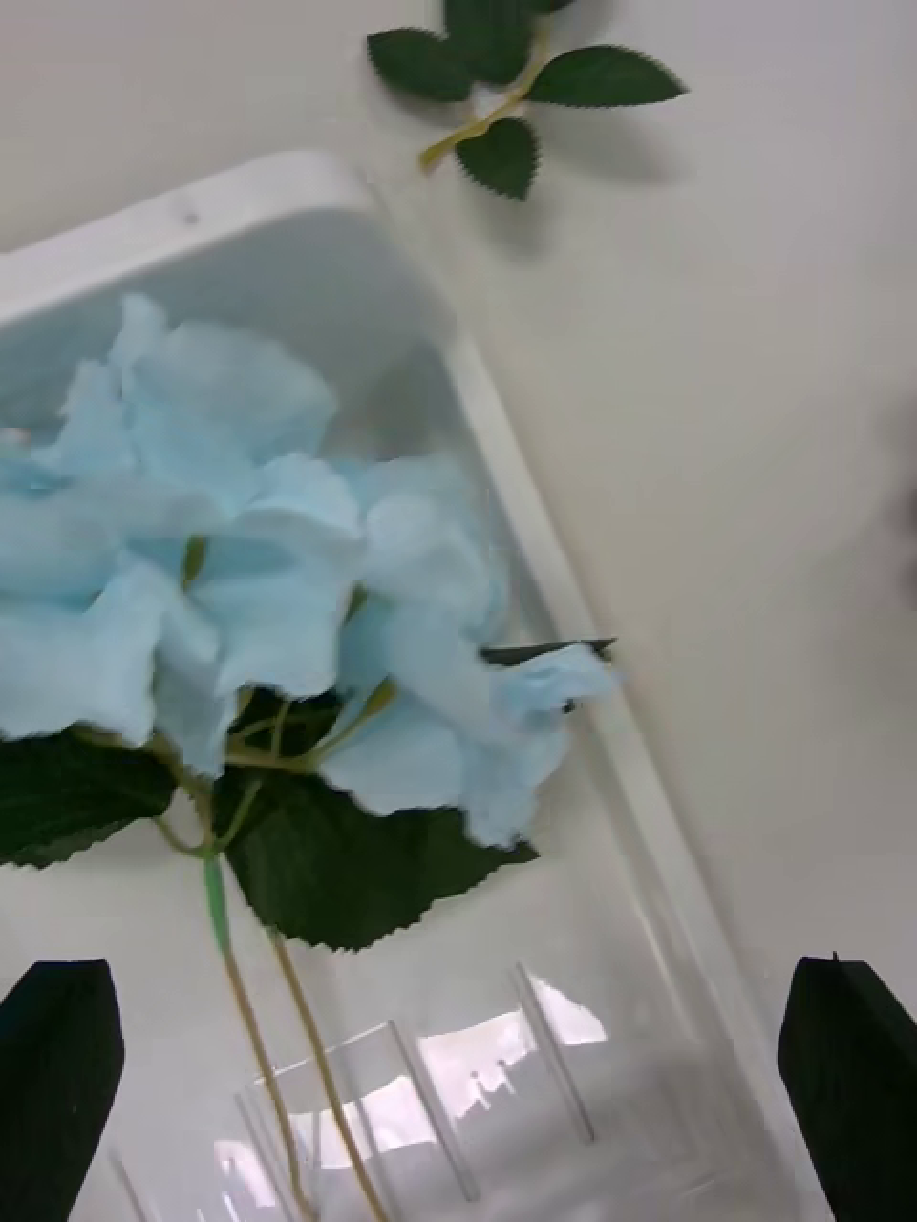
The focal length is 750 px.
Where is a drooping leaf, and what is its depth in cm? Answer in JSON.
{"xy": [428, 65], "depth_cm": 28.2}
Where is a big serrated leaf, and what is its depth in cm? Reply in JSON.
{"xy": [488, 41], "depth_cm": 28.5}
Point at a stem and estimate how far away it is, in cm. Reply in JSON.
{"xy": [352, 1148], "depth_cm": 26.9}
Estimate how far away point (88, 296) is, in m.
0.16
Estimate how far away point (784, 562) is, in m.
0.29
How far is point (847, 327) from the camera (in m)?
0.29
